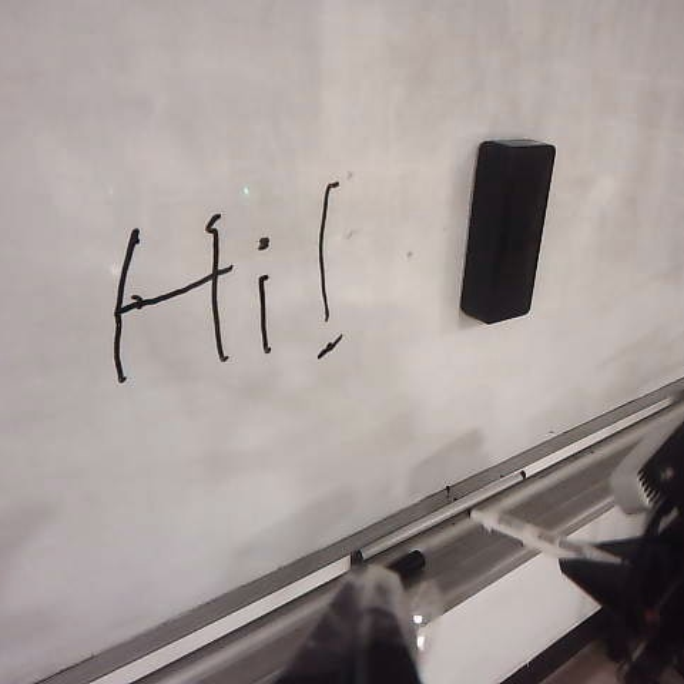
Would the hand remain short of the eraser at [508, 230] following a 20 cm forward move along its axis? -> yes
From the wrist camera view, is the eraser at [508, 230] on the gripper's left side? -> no
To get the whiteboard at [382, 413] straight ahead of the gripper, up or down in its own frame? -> down
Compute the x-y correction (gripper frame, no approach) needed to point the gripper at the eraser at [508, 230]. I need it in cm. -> right 6.4 / down 6.3
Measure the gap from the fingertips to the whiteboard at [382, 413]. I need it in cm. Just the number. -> 36.4
